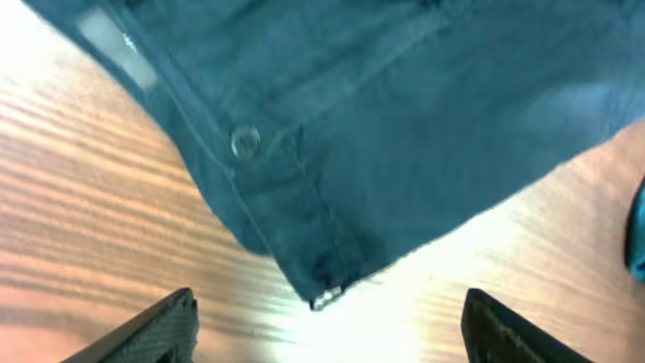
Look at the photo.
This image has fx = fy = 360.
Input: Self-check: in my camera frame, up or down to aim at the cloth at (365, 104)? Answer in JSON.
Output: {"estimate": "up"}
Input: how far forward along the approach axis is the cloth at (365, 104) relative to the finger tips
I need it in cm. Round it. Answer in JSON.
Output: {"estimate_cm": 15}
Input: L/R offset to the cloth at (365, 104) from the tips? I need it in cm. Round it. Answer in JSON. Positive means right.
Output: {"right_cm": 2}
